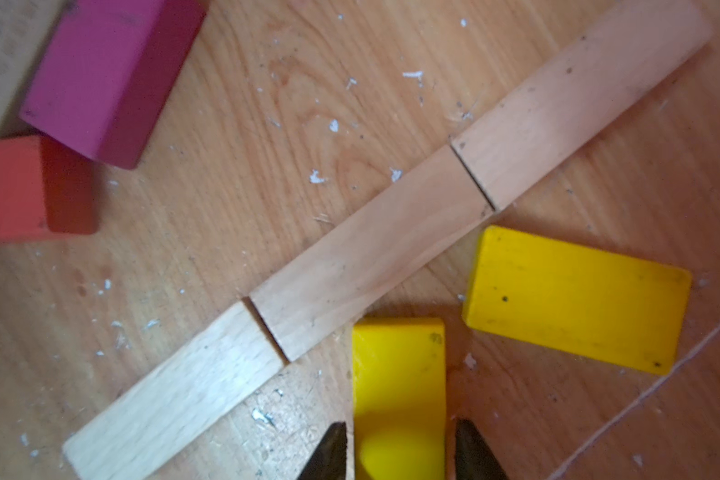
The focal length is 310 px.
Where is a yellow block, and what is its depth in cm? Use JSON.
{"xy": [597, 304], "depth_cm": 8.8}
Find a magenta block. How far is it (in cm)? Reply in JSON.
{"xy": [121, 42], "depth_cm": 9.9}
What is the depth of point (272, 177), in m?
0.11
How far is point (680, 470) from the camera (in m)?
0.10
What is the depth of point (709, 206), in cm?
10.0
